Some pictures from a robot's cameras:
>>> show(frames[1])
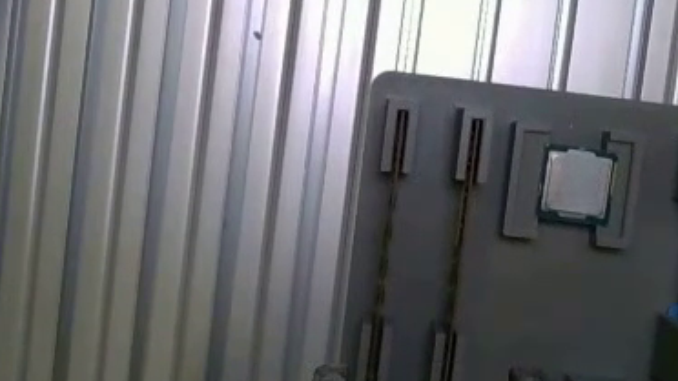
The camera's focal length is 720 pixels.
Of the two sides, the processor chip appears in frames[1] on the right.
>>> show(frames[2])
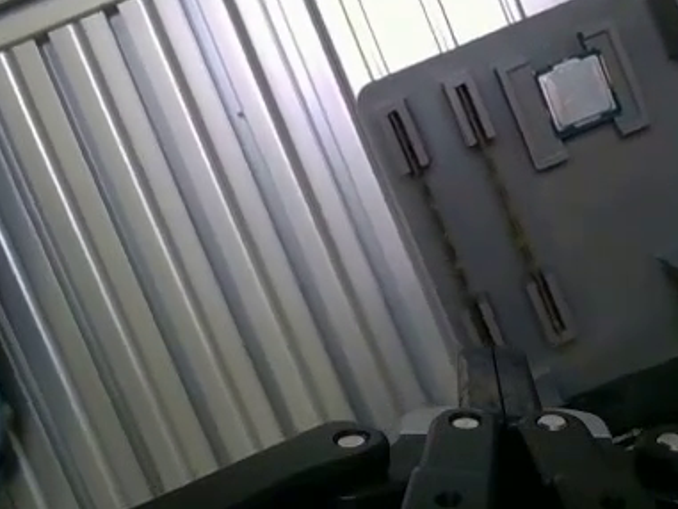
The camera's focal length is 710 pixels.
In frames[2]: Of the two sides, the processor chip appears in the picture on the right.
